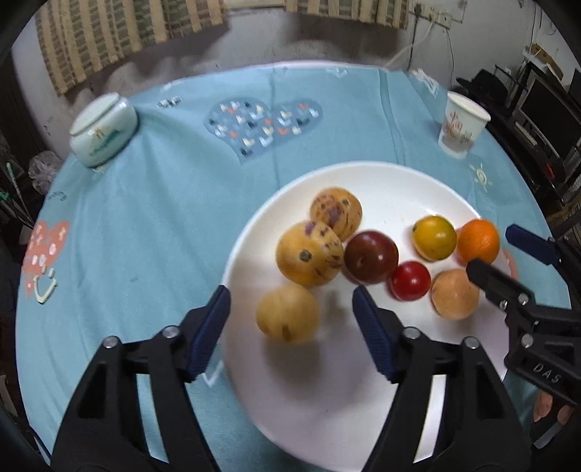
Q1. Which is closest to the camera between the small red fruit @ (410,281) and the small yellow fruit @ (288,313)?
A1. the small yellow fruit

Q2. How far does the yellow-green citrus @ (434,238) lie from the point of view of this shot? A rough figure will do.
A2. 15 cm

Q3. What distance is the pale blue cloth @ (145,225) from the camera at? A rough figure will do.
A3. 20 cm

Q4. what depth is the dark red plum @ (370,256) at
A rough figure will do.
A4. 14 cm

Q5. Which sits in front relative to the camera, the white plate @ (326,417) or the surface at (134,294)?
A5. the white plate @ (326,417)

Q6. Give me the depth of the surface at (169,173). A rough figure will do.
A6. 23 cm

